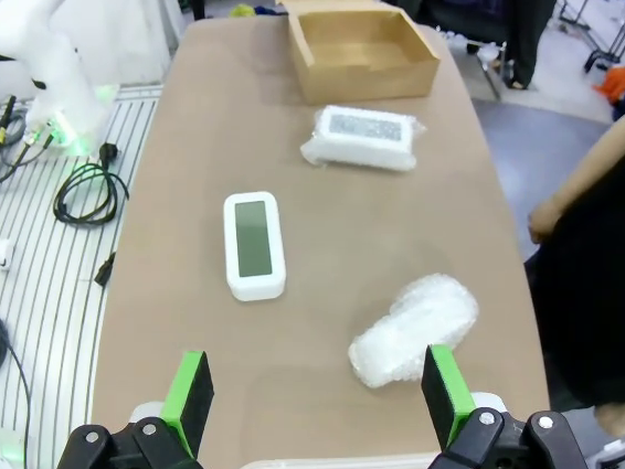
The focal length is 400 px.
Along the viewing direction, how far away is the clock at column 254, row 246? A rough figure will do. 49 centimetres
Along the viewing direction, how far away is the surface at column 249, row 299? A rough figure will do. 49 centimetres
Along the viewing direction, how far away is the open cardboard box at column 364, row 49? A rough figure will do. 79 centimetres
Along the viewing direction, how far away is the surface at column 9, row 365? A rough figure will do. 55 centimetres
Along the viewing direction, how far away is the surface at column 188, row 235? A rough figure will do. 55 centimetres
